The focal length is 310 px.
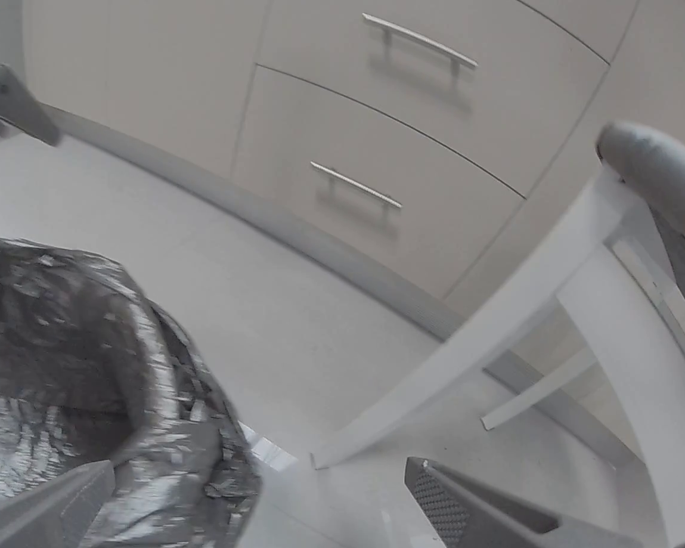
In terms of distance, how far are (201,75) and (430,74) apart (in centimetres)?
37.5

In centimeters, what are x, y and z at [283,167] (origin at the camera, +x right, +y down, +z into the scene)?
(-9.6, -18.7, 52.6)

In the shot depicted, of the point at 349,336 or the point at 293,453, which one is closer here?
the point at 293,453

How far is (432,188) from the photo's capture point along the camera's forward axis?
0.477 metres

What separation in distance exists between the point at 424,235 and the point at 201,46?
0.494 meters

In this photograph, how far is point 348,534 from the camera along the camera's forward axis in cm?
31.9

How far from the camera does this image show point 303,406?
0.424 metres

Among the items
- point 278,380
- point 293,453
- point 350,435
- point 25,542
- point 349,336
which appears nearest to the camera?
point 25,542

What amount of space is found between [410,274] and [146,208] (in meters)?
0.557

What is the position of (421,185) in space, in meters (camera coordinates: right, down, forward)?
(0.123, -0.133, 0.479)

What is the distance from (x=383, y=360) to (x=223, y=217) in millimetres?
456

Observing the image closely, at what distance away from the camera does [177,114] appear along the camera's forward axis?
0.516m

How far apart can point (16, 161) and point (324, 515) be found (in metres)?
1.054

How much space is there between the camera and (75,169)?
22.60 inches

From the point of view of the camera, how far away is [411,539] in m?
0.347

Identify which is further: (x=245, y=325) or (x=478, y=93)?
(x=245, y=325)

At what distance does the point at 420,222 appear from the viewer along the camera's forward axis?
1.671 ft

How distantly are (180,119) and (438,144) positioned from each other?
0.464 m

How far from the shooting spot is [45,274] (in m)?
0.138

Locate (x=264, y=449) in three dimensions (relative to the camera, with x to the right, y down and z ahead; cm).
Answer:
(-9.1, 22.7, 35.4)

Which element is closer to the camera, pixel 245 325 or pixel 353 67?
pixel 353 67

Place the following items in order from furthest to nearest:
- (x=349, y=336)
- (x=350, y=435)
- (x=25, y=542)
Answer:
(x=349, y=336) > (x=350, y=435) > (x=25, y=542)

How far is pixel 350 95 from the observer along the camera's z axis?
43.7 centimetres
